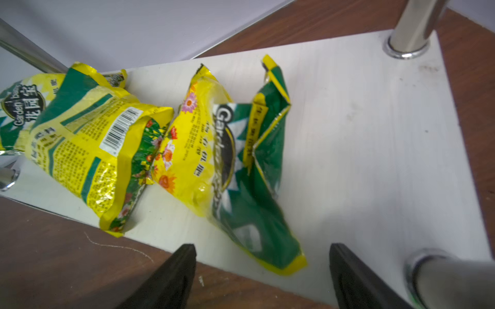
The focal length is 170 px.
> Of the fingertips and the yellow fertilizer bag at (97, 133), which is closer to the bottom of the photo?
the fingertips
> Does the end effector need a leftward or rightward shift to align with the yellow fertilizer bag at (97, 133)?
left
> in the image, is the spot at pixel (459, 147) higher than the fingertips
yes
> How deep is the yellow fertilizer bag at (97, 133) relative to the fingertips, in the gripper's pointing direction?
6.9 centimeters
